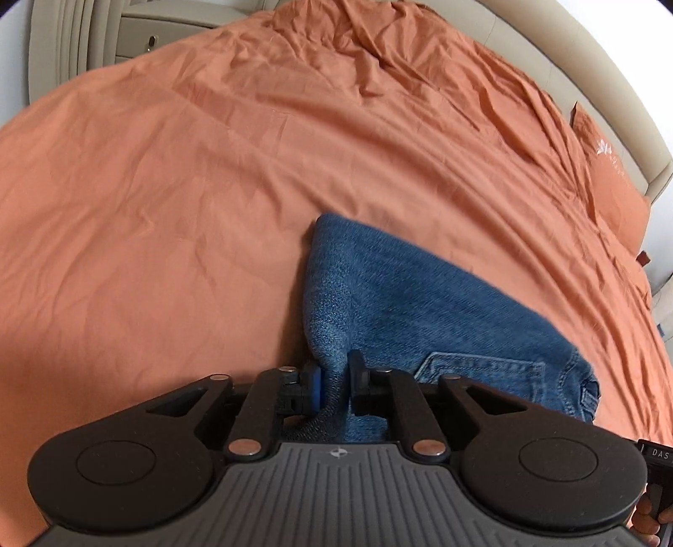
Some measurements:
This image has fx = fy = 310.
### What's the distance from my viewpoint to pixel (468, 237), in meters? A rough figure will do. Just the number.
0.28

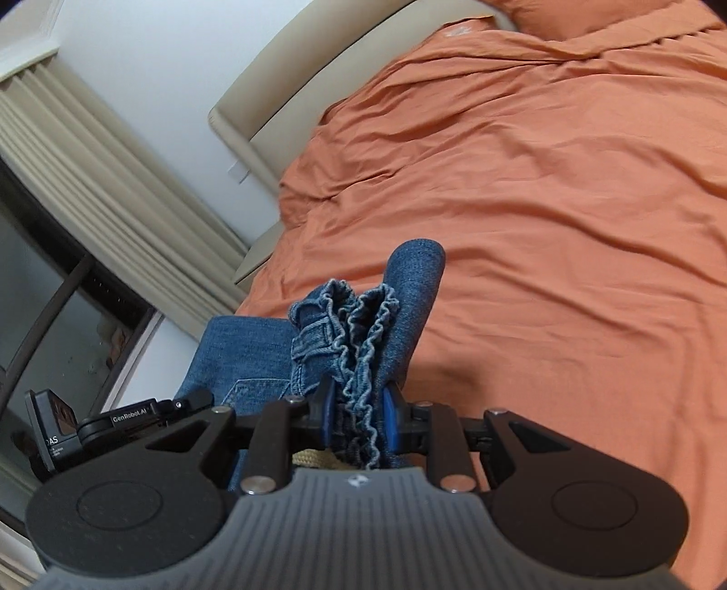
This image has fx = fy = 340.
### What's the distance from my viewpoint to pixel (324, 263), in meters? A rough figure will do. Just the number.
0.69

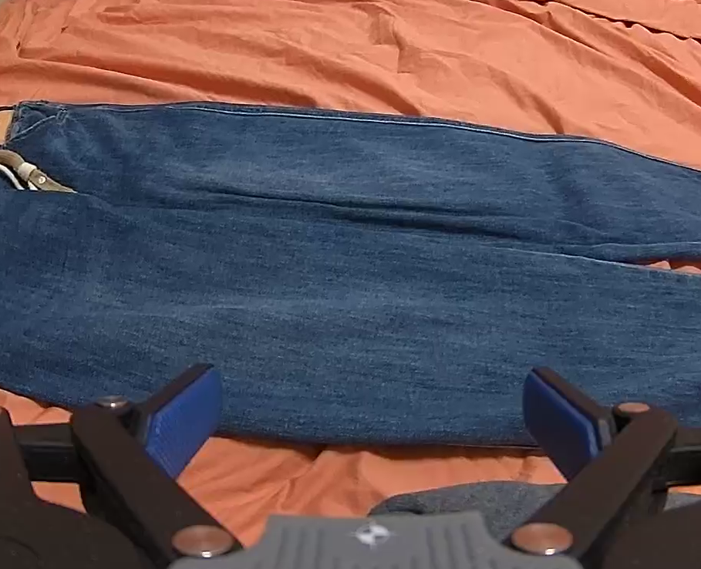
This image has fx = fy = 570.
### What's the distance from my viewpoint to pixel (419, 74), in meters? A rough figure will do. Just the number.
0.70

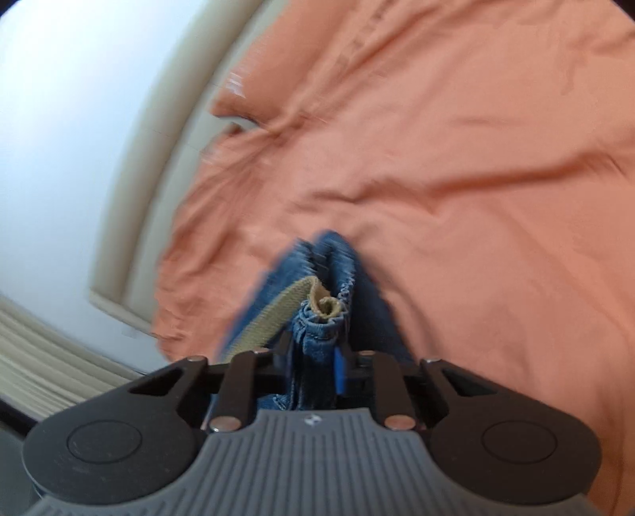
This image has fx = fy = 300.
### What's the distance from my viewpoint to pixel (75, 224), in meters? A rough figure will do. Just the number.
1.16

